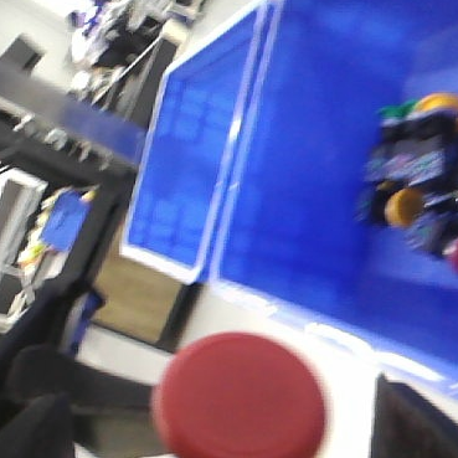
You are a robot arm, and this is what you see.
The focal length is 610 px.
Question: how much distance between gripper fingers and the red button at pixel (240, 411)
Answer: 0.7 centimetres

